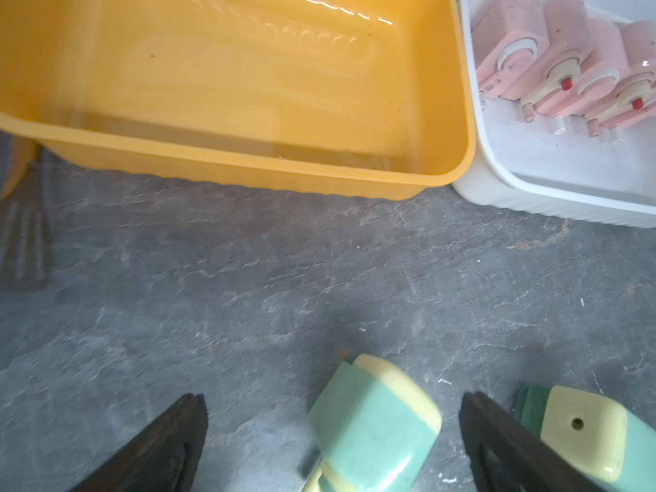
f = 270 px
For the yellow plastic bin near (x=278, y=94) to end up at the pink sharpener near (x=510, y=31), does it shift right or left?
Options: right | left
right
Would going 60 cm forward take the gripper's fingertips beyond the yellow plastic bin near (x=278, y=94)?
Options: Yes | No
Yes
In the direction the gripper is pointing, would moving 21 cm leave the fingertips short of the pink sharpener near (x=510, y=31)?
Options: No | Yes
Yes
